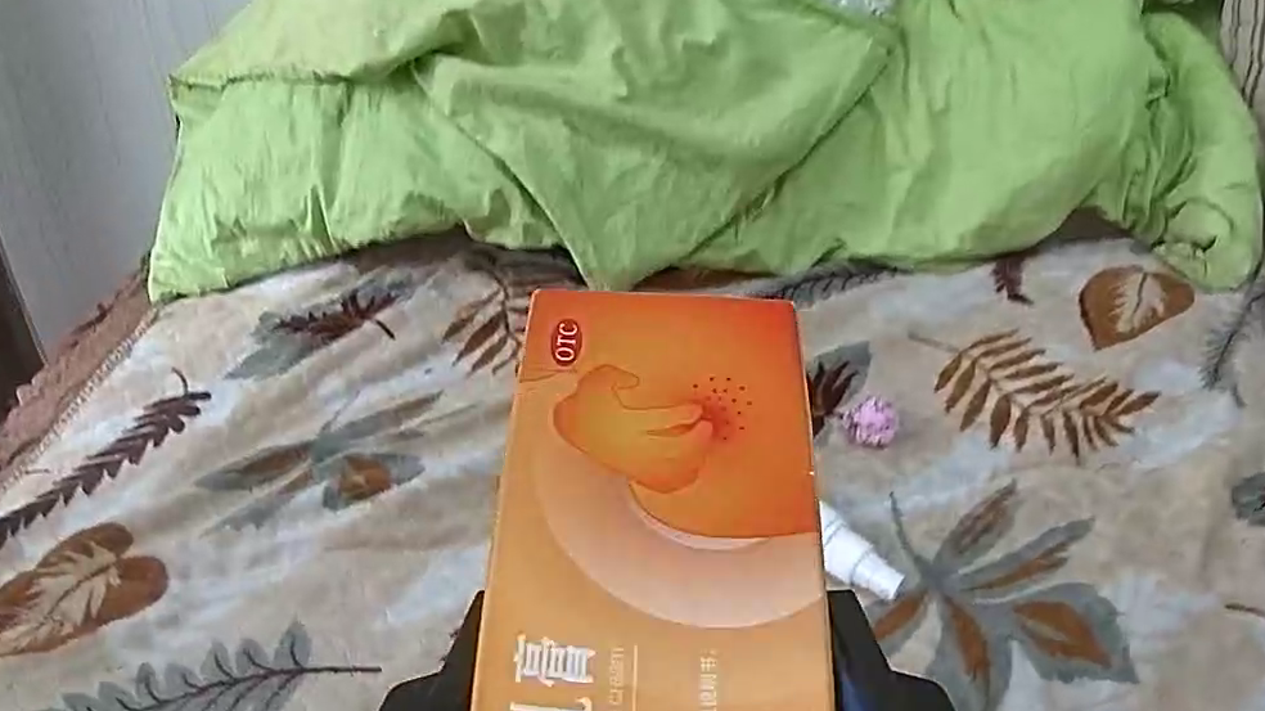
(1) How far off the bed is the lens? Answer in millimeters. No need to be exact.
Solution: 263 millimetres
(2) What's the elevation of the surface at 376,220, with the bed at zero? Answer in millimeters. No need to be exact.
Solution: 80 millimetres
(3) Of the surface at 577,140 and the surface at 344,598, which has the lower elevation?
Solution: the surface at 344,598
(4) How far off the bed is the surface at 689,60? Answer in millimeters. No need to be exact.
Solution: 168 millimetres
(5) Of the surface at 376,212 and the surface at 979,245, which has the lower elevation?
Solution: the surface at 979,245
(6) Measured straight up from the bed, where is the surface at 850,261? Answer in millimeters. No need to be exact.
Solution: 0 millimetres
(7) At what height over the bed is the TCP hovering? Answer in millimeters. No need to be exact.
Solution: 162 millimetres
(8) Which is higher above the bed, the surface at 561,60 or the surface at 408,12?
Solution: the surface at 408,12
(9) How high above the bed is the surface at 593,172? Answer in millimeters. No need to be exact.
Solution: 98 millimetres
